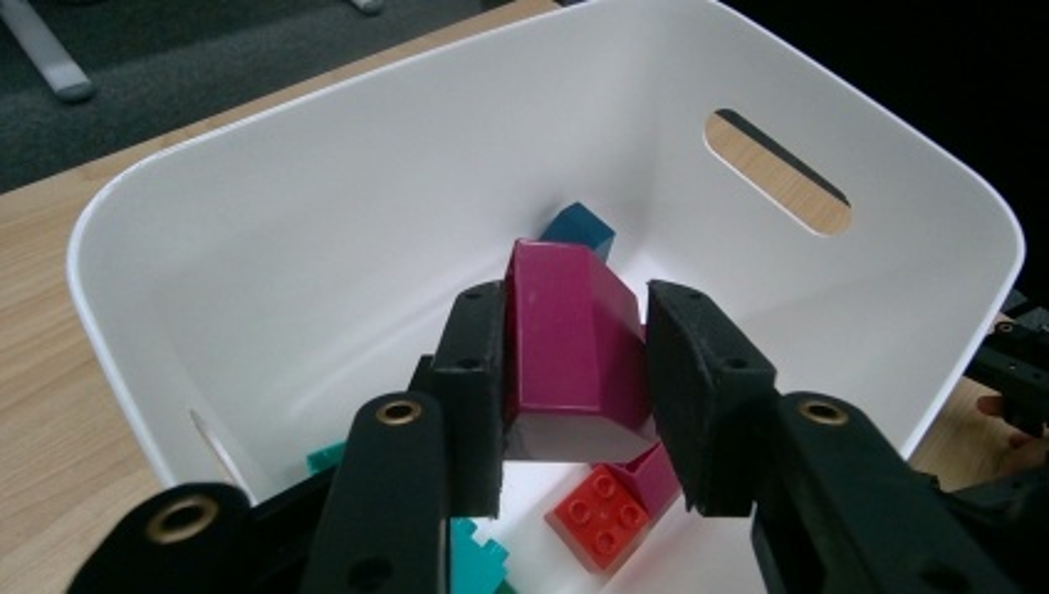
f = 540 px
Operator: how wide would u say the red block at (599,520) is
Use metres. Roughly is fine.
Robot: About 0.03 metres, judging by the image.
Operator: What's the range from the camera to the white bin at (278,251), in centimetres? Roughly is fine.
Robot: It's about 19 centimetres away.
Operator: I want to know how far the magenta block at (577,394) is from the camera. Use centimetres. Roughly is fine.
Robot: Close to 9 centimetres.
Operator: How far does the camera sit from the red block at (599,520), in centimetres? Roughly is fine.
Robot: I'd estimate 23 centimetres.
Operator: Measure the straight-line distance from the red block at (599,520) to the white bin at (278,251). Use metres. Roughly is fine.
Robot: It's about 0.17 metres.
